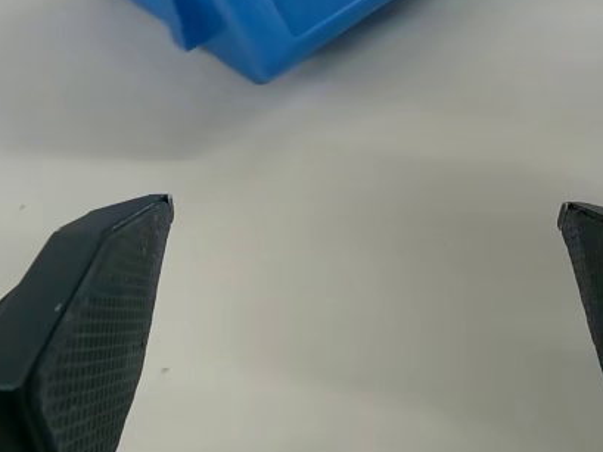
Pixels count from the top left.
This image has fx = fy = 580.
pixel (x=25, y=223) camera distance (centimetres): 19
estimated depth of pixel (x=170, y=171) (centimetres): 20
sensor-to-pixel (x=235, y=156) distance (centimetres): 20
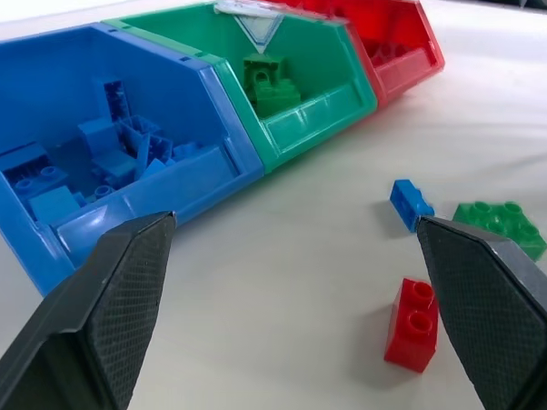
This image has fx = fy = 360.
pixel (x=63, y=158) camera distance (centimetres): 25
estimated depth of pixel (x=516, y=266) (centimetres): 7
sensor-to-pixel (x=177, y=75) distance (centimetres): 21
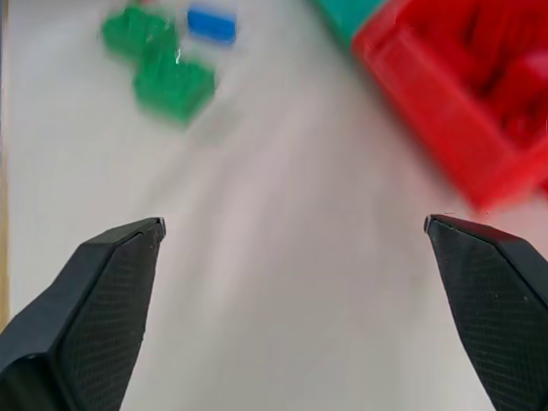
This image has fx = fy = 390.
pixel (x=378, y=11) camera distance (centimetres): 20
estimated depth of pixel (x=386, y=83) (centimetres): 20
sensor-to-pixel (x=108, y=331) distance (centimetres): 7
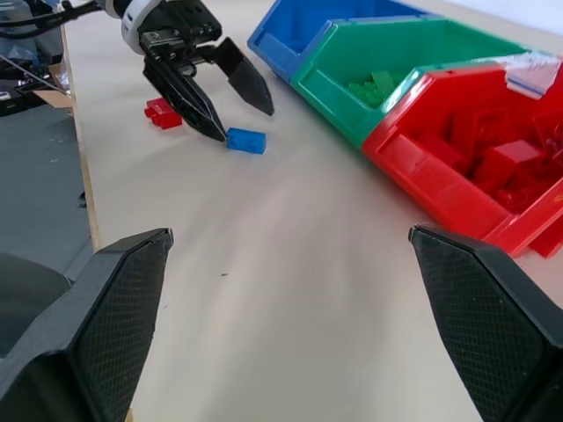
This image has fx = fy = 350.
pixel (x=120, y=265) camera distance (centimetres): 7
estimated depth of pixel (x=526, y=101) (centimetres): 28
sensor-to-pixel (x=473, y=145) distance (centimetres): 24
